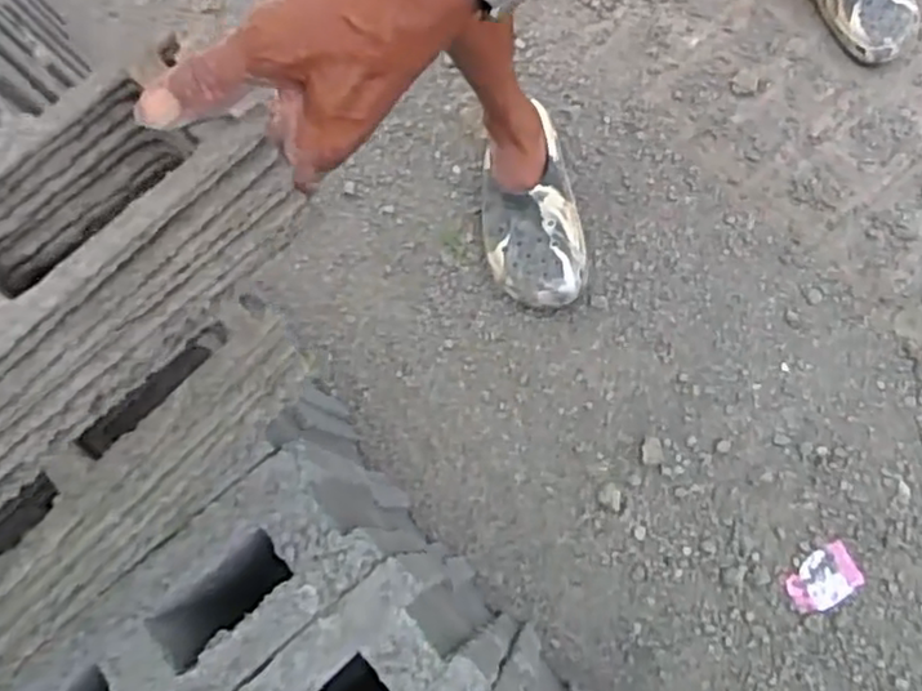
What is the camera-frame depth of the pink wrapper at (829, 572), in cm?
85.3
